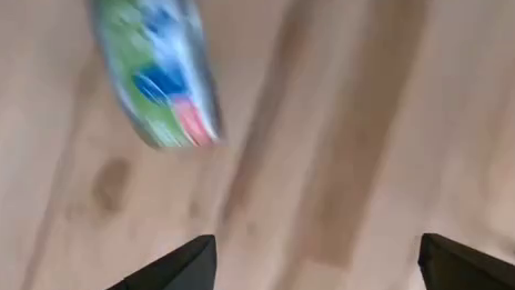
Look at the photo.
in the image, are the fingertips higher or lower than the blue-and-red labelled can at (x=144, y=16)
The fingertips are lower in the image.
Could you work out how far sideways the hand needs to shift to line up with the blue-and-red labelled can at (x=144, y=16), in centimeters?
Roughly 6.3 centimeters left.
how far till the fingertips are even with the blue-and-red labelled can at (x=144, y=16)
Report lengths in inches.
Roughly 1.8 inches.
